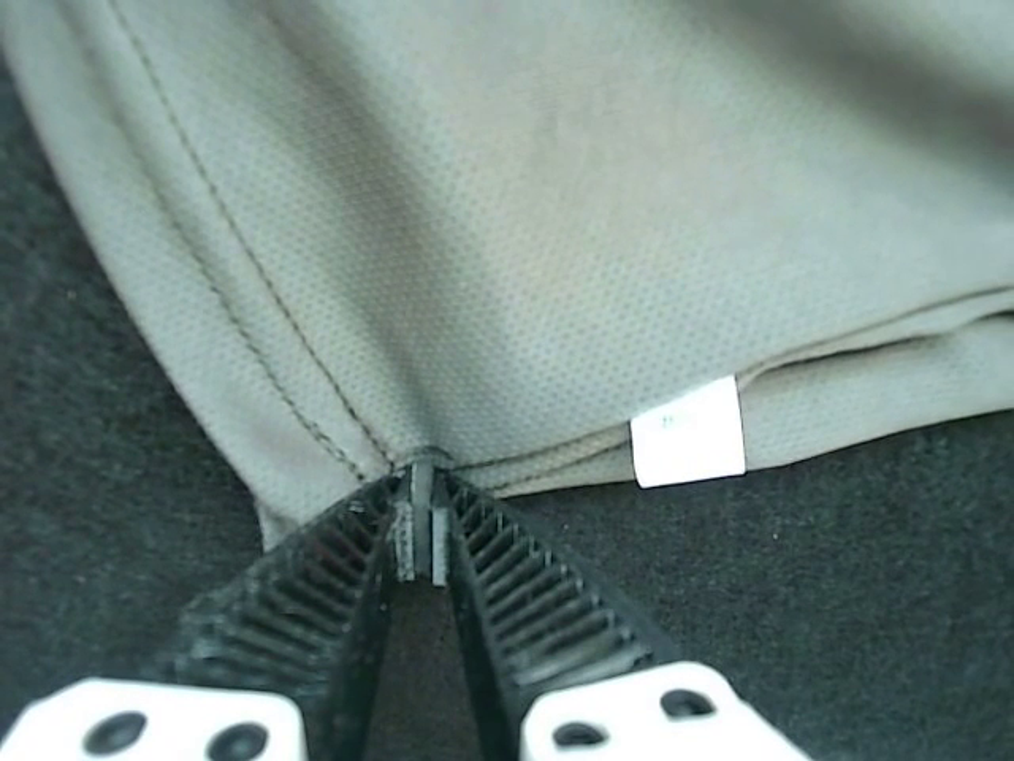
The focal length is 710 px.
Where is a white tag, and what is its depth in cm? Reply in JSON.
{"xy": [689, 430], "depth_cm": 15.7}
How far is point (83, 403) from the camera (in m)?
0.135
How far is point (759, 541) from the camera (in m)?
0.168
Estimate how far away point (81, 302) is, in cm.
13.1
